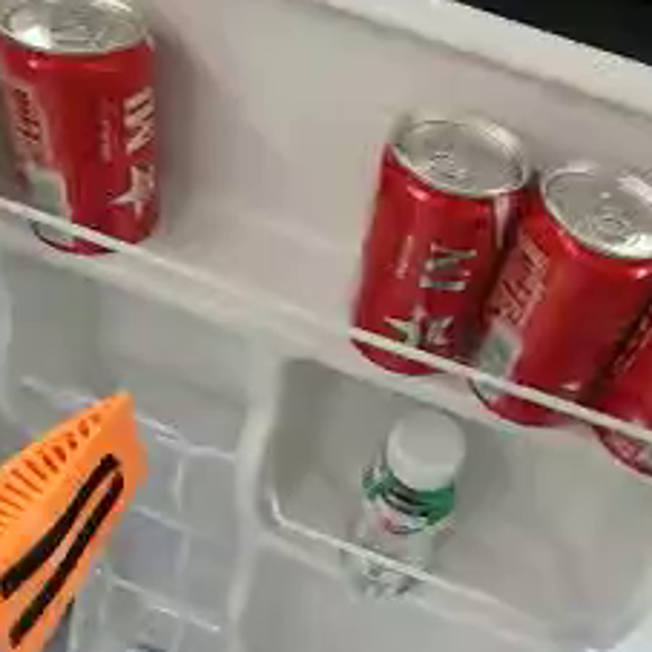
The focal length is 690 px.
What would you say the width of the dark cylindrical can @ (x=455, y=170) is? ~5.0 centimetres
